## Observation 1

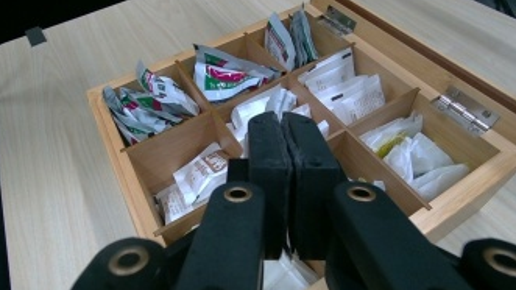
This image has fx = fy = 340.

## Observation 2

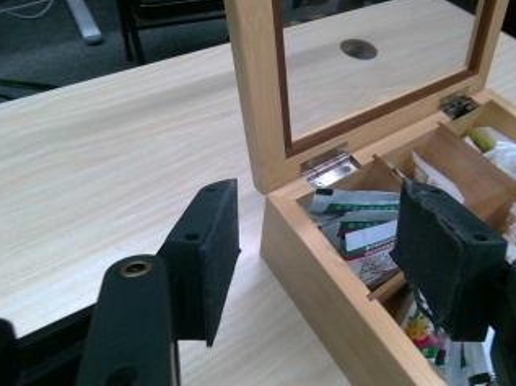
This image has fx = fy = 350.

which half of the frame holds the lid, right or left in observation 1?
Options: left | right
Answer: right
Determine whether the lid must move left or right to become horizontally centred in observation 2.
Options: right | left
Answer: left
